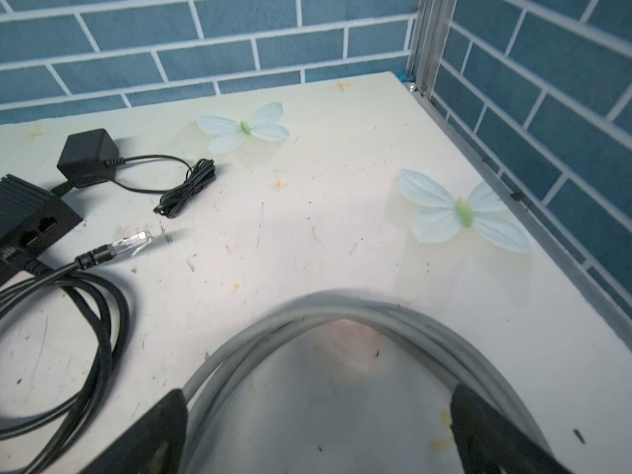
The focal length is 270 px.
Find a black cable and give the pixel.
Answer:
(51, 328)

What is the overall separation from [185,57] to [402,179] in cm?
32.6

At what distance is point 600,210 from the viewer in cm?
23.4

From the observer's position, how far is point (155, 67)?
0.362m

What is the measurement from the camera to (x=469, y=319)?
0.168 meters

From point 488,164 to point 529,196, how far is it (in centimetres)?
7.0

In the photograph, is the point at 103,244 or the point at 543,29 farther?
the point at 543,29

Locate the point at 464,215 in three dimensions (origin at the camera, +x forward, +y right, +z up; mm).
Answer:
(221, 122, 16)

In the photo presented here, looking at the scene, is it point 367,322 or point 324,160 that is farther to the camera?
point 324,160

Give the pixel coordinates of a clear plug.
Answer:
(131,242)

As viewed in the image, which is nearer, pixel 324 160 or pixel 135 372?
pixel 135 372

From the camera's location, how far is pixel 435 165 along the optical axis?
26.0 centimetres

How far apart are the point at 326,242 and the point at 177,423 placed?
0.472 feet

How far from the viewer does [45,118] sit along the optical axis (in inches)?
14.85

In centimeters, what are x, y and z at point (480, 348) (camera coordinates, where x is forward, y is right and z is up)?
(15.8, 9.8, -6.3)

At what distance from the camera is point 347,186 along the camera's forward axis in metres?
0.246

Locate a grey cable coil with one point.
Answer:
[338,320]

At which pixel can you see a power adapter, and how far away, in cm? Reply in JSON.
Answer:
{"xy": [89, 158], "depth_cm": 24.4}

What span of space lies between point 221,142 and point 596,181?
1.167 feet

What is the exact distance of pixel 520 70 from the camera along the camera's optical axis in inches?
11.35

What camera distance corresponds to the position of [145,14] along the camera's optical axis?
32.3 centimetres
